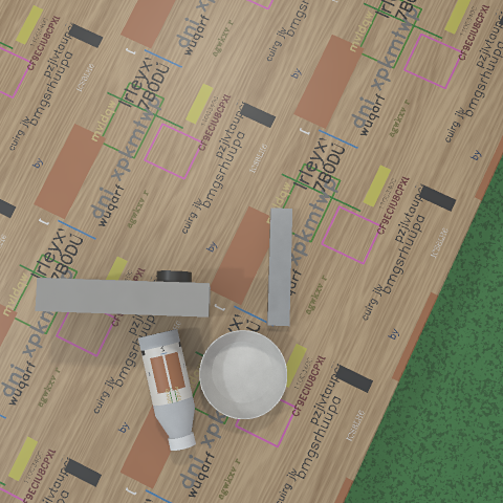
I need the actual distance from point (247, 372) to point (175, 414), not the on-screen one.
About 4 in.
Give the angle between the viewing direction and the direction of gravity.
About 6 degrees.
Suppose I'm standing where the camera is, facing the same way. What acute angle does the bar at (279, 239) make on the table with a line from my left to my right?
About 88 degrees.
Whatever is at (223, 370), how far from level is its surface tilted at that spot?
About 0 degrees.
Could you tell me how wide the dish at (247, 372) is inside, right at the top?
About 4 in.
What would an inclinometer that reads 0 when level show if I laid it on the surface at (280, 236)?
About 0 degrees.
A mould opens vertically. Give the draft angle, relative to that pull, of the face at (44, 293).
About 90 degrees.
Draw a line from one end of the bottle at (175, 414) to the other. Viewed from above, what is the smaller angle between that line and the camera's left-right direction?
About 76 degrees.
